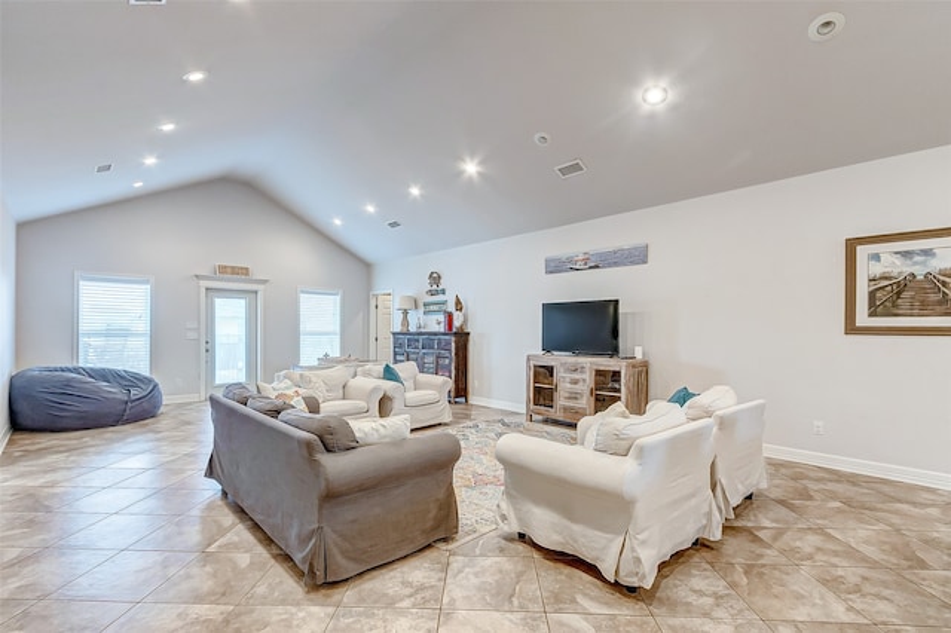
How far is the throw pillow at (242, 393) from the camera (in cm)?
355.1
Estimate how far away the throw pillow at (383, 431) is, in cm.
266.7
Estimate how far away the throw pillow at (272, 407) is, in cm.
299.9
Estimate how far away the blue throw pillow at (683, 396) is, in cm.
383.2
